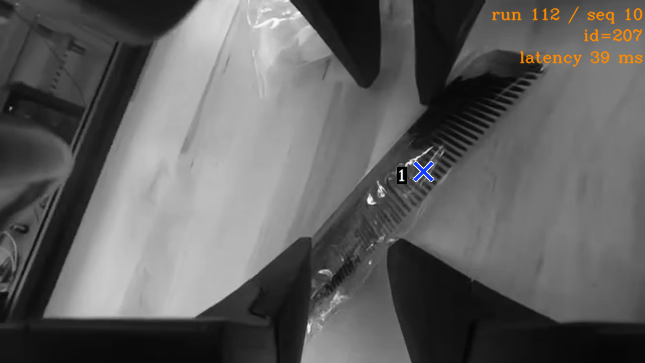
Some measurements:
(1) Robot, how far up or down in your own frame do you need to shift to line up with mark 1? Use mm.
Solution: up 23
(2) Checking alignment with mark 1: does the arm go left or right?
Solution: right
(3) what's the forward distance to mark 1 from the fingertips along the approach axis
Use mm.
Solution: 6
